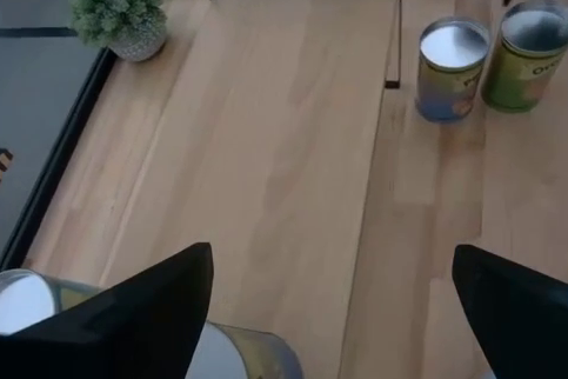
13 cm wide hole, the lid at (x=456, y=37) pass or not
A) No B) Yes
B
